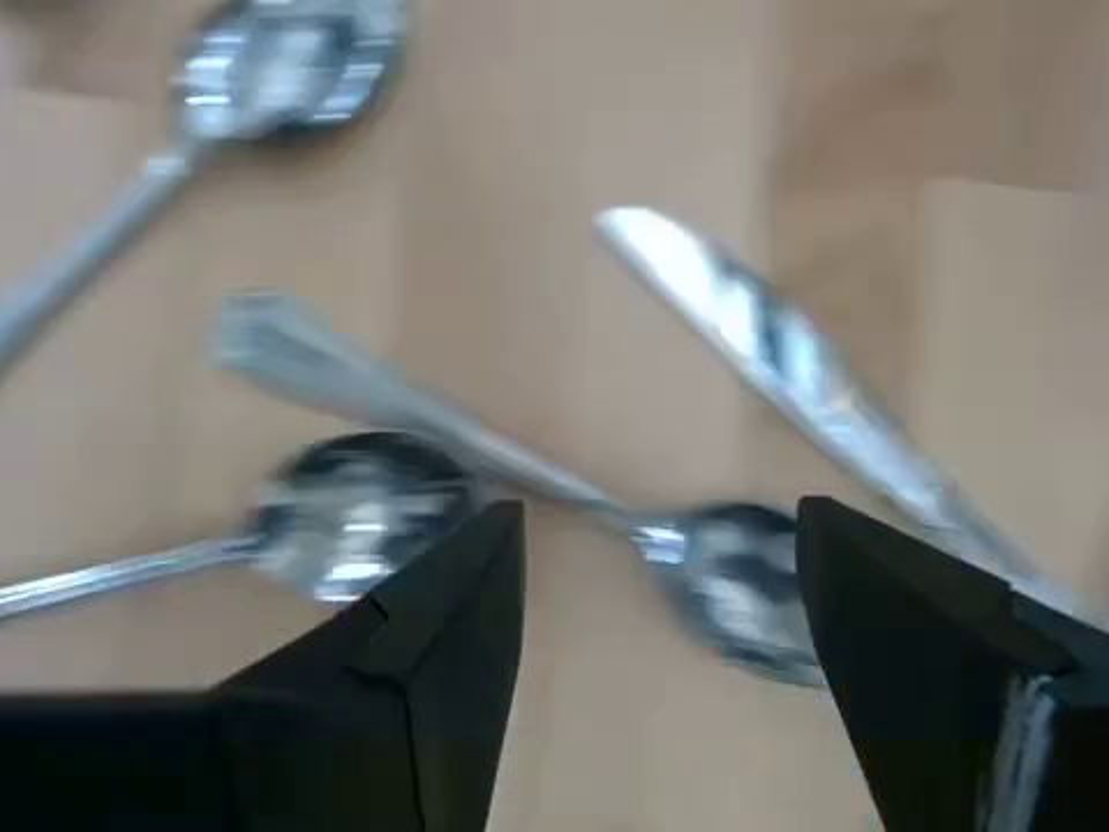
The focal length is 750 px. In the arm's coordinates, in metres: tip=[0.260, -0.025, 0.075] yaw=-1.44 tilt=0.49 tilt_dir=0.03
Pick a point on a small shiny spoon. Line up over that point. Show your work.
Small shiny spoon: at (717, 551)
Going straight down, the gripper lands at: (615, 529)
Error right in the image ≈ 0.027 m
Error up in the image ≈ -0.006 m
Image right, in the arm's axes = (cos(yaw), sin(yaw)) = (cos(-1.44), sin(-1.44)) = (0.130, -0.991)
Image up, in the arm's axes = (-sin(yaw), cos(yaw)) = (0.991, 0.130)
Move = error right * image right + error up * image up = 0.027 * (0.130, -0.991) + (-0.006) * (0.991, 0.130) = (-0.002, -0.028) m
Goal = tip + move = (0.260, -0.025) + (-0.002, -0.028) = (0.258, -0.053) m
Length of the move = sqrt((-0.002)^2 + (-0.028)^2) = 0.028 m
Lined up before moving (within 0.02 m)? 0.028 >= 0.02, so no
